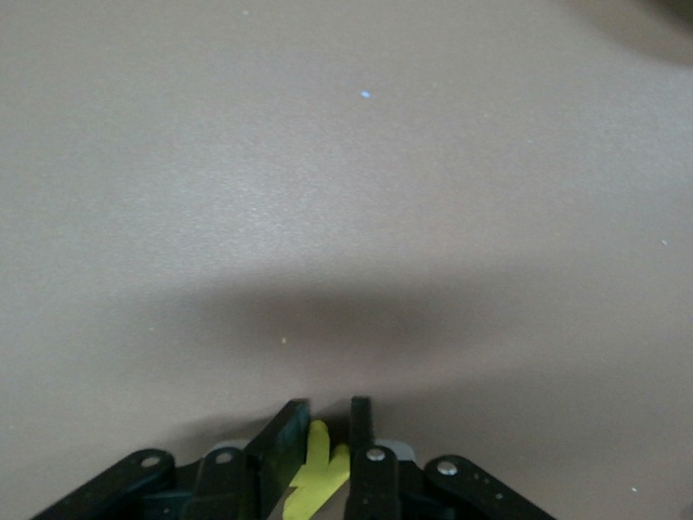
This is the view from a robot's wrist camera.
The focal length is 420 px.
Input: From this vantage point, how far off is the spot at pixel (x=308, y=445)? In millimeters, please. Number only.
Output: 147
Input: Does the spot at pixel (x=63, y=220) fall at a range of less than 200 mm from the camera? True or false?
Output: True.
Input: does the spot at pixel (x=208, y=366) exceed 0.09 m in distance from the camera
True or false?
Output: True.
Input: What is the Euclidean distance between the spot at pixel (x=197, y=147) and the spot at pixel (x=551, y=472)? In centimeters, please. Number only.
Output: 18.4
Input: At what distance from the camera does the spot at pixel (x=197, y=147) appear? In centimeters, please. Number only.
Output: 14.9
